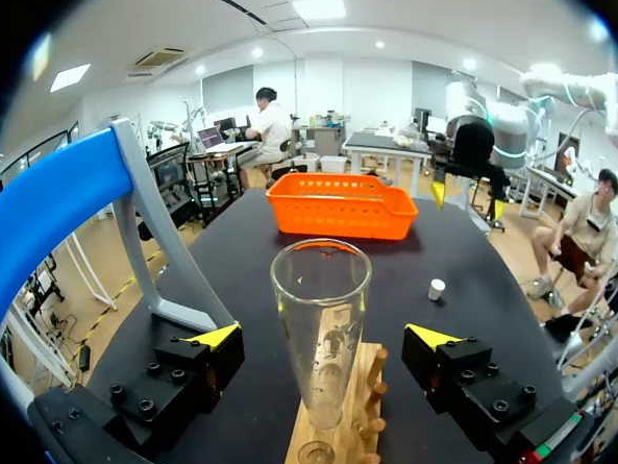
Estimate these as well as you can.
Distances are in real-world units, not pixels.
the spot at pixel [170, 272] distance from the spot at pixel [279, 234]:
240 millimetres
more distant: the spot at pixel [251, 161] or the spot at pixel [227, 225]:
the spot at pixel [251, 161]
the spot at pixel [279, 234] range from camera:
461 millimetres
the spot at pixel [170, 272] depth value:
361 millimetres
